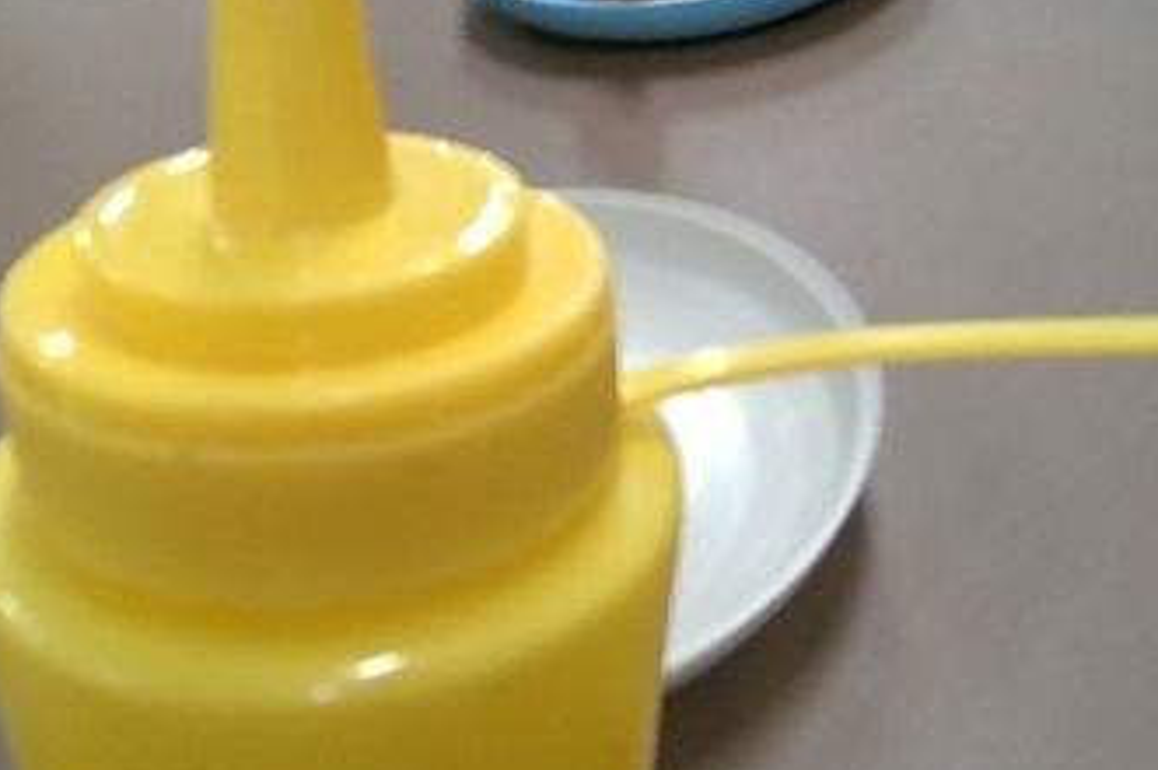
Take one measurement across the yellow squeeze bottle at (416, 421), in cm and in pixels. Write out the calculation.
Physical size ≈ 4.1 cm
Edges: (5, 421), (659, 421)
Size in the image = 659 - 5 = 654 px
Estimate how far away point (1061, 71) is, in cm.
46.7
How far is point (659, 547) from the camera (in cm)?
8.5
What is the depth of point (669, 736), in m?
0.278
